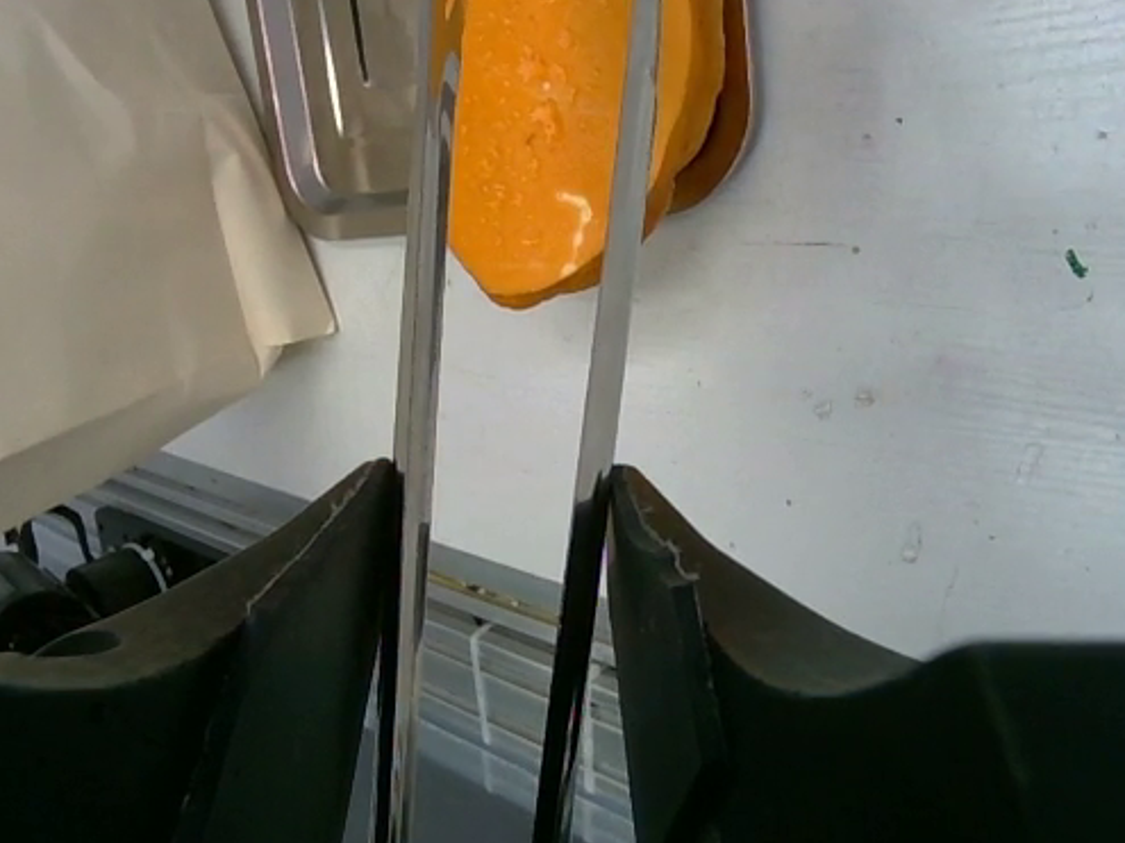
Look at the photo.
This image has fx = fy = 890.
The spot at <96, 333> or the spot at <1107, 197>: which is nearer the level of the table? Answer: spot at <1107, 197>
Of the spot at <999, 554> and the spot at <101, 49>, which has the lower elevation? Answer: spot at <999, 554>
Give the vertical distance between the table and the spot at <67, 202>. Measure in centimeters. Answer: 12.1
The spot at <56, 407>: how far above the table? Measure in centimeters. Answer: 14.5
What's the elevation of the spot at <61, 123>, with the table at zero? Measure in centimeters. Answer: 11.4
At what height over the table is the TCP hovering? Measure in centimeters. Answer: 18.2
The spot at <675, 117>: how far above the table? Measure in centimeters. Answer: 5.2
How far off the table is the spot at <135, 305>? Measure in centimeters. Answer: 10.1
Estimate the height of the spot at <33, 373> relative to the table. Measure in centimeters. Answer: 15.0
